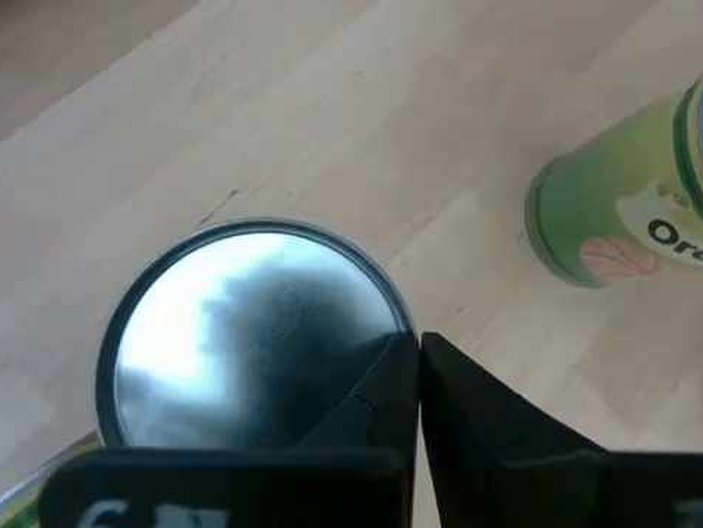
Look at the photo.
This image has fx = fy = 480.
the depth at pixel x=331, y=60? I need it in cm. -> Pixel x=331, y=60 sits about 20.7 cm away.
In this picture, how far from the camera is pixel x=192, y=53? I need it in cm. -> Looks like 19.8 cm.
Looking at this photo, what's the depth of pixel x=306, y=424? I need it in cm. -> Looks like 9.9 cm.
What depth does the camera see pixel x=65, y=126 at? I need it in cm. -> The depth is 18.9 cm.
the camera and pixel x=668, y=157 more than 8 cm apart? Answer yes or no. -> yes
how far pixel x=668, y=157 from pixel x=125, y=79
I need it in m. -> roughly 0.200 m
